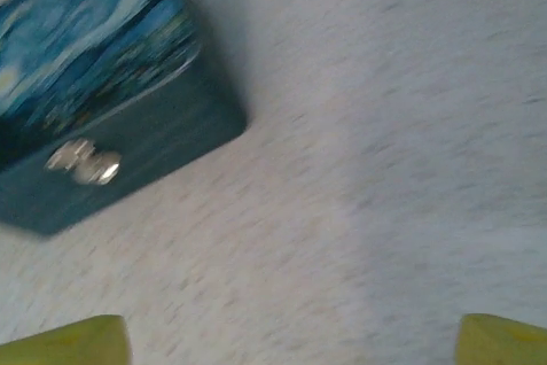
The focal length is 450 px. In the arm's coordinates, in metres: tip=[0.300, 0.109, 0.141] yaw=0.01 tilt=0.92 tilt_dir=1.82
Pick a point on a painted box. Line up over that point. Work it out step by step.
Painted box: pixel (95, 68)
Going straight down, the gripper lands at: (376, 358)
Gap right in the picture ~ -0.120 m
Gap up in the picture ~ 0.137 m
Picture right, in the arm's axes = (cos(yaw), sin(yaw)) = (cos(0.01), sin(0.01)) = (1.000, 0.010)
Picture up, in the arm's axes = (-sin(yaw), cos(yaw)) = (-0.010, 1.000)
Move = gap right * picture right + gap up * picture up = -0.120 * (1.000, 0.010) + 0.137 * (-0.010, 1.000) = (-0.121, 0.136) m
Target = tip + move = (0.300, 0.109) + (-0.121, 0.136) = (0.179, 0.245) m
Length of the move = sqrt((-0.121)**2 + 0.136**2) = 0.182 m
Already lined up (within 0.02 m)? 0.182 >= 0.02, so no
